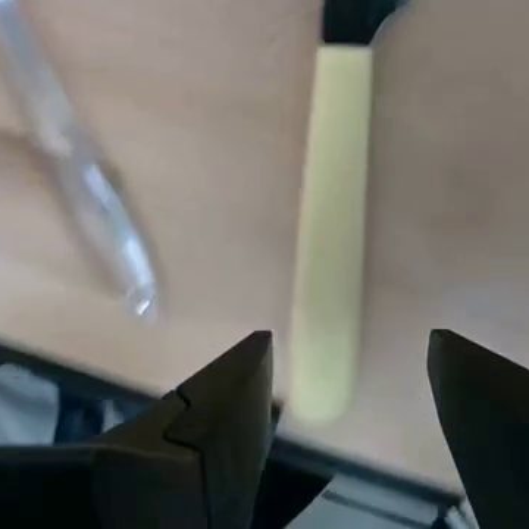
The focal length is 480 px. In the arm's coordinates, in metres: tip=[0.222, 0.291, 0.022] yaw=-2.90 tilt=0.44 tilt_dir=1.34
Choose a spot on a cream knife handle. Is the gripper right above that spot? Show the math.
Cream knife handle: pixel (331, 221)
Where the gripper would land: (366, 266)
Gap right in the image ≈ -0.010 m
Gap up in the image ≈ 0.014 m
Image right, in the arm's axes = (cos(yaw), sin(yaw)) = (cos(-2.90), sin(-2.90)) = (-0.971, -0.239)
Image up, in the arm's axes = (-sin(yaw), cos(yaw)) = (0.239, -0.971)
Move = gap right * image right + gap up * image up = -0.010 * (-0.971, -0.239) + 0.014 * (0.239, -0.971) = (0.013, -0.011) m
Target = tip + move = (0.222, 0.291) + (0.013, -0.011) = (0.235, 0.280) m
Distance to move = sqrt(0.013^2 + (-0.011)^2) = 0.017 m
Lined up (within 0.02 m)? 0.017 < 0.02, so yes
